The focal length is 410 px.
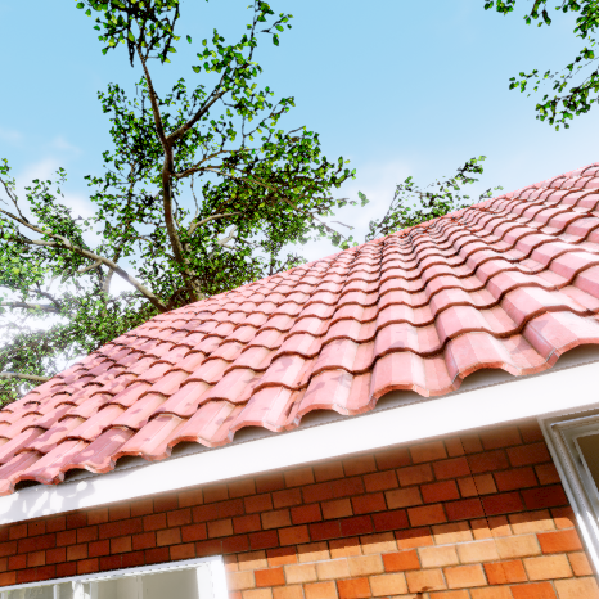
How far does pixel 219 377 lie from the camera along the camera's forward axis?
161 inches

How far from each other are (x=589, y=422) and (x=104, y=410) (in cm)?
412

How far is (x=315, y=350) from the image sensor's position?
3766mm

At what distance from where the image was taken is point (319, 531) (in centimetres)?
314

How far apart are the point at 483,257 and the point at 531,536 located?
95.4 inches

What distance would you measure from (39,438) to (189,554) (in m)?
1.90

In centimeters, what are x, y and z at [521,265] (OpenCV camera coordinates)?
(208, -33, 385)

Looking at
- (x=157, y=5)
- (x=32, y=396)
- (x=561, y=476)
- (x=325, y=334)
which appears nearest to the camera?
(x=561, y=476)

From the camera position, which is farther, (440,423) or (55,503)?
(55,503)

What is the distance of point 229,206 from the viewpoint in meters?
14.9

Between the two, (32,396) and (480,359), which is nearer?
(480,359)

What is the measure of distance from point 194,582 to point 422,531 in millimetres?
6648

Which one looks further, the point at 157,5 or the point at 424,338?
the point at 157,5

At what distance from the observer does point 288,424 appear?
2.70 m

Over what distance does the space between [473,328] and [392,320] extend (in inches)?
30.6

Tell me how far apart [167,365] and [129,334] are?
3.99 m

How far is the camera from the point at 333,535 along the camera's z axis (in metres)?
3.10

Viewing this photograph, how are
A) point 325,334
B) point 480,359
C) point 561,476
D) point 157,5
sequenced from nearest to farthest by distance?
point 480,359 < point 561,476 < point 325,334 < point 157,5

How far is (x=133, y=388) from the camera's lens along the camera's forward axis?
4.59 meters

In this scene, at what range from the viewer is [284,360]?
360 cm

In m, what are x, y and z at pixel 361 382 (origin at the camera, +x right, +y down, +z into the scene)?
(0.43, 0.57, 2.91)

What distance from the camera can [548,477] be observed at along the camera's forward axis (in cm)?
270

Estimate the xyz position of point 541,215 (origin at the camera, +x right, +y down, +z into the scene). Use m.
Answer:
(2.96, -1.04, 4.97)
